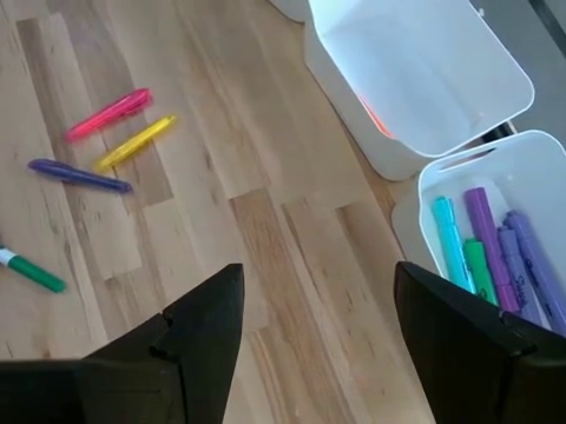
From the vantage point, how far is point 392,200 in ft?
1.214

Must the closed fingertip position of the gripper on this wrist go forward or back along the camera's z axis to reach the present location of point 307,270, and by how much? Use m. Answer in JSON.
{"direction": "forward", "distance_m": 0.234}

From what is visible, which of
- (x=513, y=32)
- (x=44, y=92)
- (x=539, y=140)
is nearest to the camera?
(x=539, y=140)

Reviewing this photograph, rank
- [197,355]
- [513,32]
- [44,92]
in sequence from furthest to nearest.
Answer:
[513,32] > [44,92] > [197,355]

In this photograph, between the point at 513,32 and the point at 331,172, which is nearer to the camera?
the point at 331,172

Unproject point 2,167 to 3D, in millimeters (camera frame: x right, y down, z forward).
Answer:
(-249, -39, 339)

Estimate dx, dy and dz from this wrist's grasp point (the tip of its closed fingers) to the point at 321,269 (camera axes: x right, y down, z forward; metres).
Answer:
(0.023, 0.033, 0.235)

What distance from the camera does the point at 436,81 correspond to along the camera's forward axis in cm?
40.7

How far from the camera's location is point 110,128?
0.360 metres

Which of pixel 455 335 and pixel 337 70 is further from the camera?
pixel 337 70

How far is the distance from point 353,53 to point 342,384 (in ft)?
1.080

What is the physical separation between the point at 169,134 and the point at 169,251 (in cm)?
11.2

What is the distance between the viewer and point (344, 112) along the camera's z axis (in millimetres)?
374

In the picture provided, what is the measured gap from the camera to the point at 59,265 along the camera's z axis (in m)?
0.322

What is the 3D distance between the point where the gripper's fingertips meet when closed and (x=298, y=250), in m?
0.239

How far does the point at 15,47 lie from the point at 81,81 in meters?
0.074

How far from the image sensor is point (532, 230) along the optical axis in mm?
354

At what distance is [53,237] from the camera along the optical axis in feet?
1.074

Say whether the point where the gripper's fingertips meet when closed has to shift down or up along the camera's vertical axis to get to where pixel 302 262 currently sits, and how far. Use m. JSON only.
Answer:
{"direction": "down", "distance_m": 0.026}

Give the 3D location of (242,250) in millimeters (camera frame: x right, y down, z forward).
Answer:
(-36, 34, 342)

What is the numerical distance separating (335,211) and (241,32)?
217 millimetres

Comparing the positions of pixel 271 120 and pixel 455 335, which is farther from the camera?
pixel 271 120

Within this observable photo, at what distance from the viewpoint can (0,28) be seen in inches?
14.78

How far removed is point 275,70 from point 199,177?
0.140 metres

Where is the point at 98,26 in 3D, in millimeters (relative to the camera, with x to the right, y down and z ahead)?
(-188, -189, 389)

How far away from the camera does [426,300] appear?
8.5cm

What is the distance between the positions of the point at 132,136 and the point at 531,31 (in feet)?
5.907
